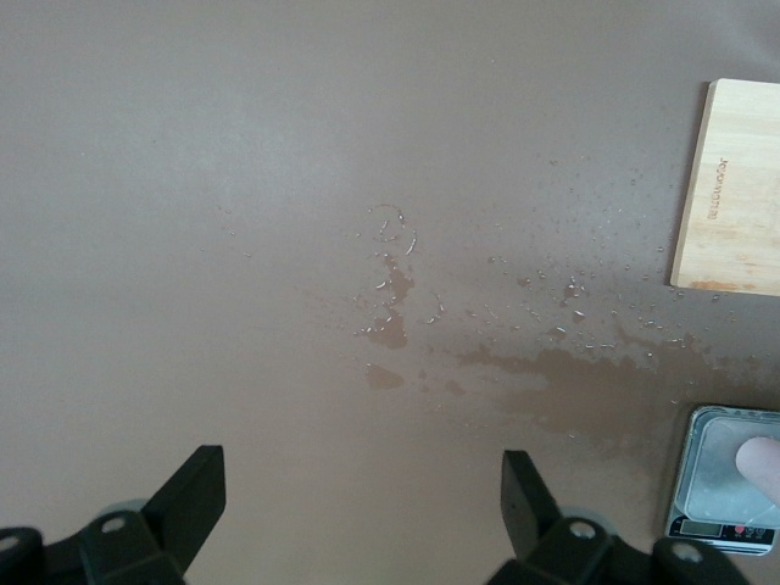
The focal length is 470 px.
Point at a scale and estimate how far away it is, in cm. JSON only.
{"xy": [716, 508], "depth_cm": 59.8}
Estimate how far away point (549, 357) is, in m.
0.60
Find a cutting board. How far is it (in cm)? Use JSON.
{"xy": [729, 230], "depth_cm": 55.8}
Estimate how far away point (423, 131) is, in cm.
55.1
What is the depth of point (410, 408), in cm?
61.3
